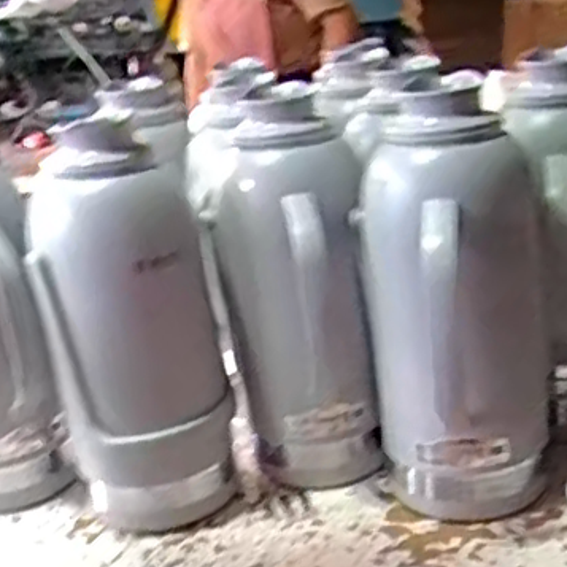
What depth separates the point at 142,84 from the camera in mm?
1120

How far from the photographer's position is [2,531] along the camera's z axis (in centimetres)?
89.8

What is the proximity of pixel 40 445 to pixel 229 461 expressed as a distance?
204 mm

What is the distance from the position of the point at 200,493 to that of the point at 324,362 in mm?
185

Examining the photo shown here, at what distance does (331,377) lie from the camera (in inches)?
33.08

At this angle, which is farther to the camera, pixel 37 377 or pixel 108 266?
pixel 37 377

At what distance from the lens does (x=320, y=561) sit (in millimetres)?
772

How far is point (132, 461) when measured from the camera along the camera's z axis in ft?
2.719

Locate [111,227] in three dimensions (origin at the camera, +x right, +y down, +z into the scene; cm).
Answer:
(-14.5, -4.6, 76.6)

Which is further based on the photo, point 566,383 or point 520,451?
point 566,383

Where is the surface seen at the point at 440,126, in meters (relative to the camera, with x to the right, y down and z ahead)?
(0.129, -0.128, 0.726)

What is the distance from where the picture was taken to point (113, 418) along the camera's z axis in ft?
2.674

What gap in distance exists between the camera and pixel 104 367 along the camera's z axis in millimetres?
806

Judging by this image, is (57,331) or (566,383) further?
(566,383)

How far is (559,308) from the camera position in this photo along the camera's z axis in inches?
32.77

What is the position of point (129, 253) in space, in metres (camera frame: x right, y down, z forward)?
(-0.133, -0.026, 0.781)

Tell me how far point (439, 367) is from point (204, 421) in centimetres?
25.9

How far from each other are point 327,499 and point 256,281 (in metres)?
0.234

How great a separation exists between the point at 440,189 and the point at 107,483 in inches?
16.34

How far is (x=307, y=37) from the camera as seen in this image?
2.152m

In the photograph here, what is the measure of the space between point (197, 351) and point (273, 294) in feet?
0.322
